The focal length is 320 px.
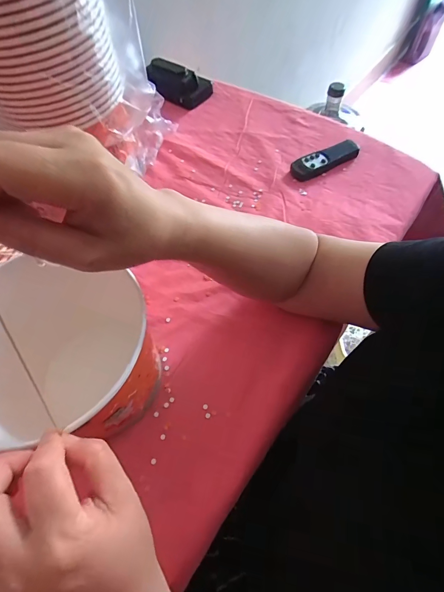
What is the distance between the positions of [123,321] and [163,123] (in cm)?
35.4

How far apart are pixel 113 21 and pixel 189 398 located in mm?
437

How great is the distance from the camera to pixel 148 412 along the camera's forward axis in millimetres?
340

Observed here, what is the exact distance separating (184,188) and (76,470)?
416 millimetres

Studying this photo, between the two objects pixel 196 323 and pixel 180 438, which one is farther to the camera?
pixel 196 323

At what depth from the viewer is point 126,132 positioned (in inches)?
16.75

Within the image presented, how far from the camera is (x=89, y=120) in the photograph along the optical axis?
38.1 centimetres

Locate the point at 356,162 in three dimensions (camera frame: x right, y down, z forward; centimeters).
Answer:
(21.5, -21.3, 51.1)

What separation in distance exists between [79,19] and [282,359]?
0.40 meters

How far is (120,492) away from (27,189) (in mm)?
176

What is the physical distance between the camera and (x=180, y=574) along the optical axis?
278 mm

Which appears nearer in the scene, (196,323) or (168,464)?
(168,464)

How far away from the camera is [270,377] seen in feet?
1.18

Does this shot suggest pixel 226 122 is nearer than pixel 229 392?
No

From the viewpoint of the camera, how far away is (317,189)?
1.588ft

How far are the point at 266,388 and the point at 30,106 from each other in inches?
15.92

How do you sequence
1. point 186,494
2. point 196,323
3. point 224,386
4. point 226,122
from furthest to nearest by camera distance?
point 226,122 > point 196,323 > point 224,386 > point 186,494

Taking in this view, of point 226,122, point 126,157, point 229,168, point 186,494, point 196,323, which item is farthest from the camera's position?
point 226,122

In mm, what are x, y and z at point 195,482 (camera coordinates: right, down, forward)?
(-26, 184, 317)

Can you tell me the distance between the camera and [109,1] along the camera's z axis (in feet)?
1.15

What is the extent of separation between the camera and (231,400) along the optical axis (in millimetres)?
347

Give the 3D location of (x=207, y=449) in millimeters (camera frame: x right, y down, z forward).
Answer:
(-15, 157, 329)

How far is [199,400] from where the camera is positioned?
0.35 meters
